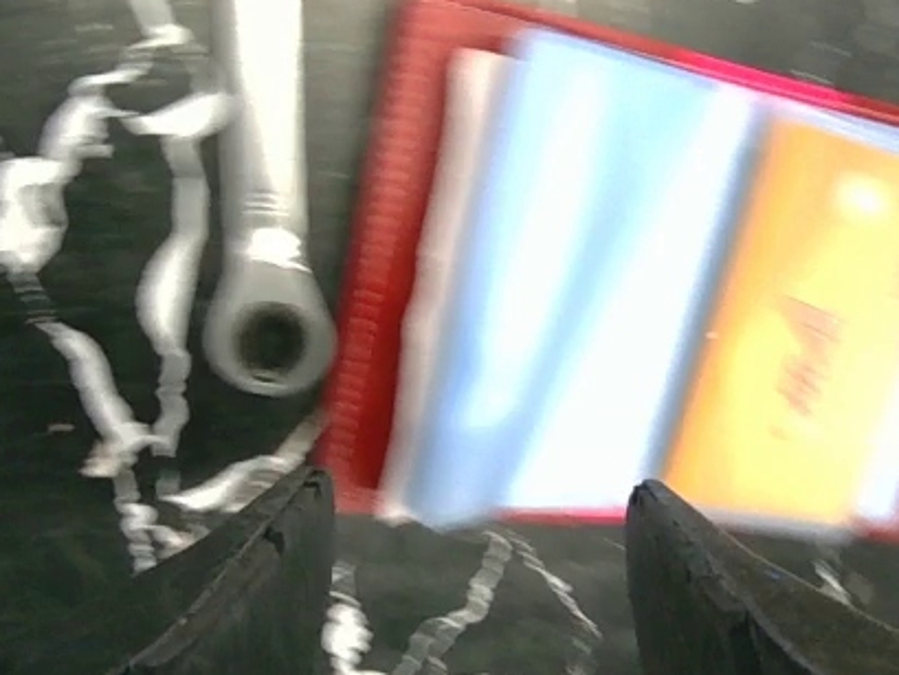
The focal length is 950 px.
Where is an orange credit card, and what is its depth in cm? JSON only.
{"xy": [853, 209], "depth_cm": 20.9}
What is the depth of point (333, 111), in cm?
18.1
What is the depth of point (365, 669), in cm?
22.0
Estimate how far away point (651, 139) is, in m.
0.186
